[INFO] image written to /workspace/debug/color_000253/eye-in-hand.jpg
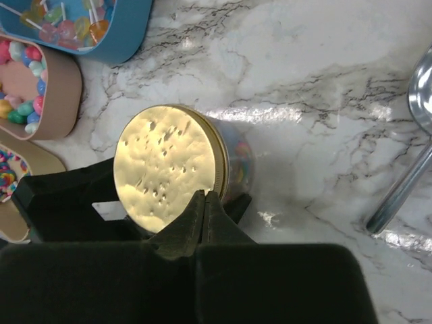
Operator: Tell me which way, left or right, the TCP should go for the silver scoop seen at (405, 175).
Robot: Going by the photo, right.
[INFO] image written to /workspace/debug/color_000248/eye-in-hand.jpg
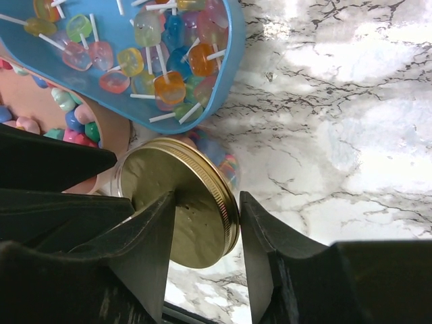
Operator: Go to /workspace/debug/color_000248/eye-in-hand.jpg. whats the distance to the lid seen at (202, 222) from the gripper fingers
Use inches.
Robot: The fingertips are 0.5 inches from the lid seen at (202, 222).
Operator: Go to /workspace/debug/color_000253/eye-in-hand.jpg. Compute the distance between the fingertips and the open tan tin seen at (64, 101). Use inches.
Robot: I estimate 8.5 inches.
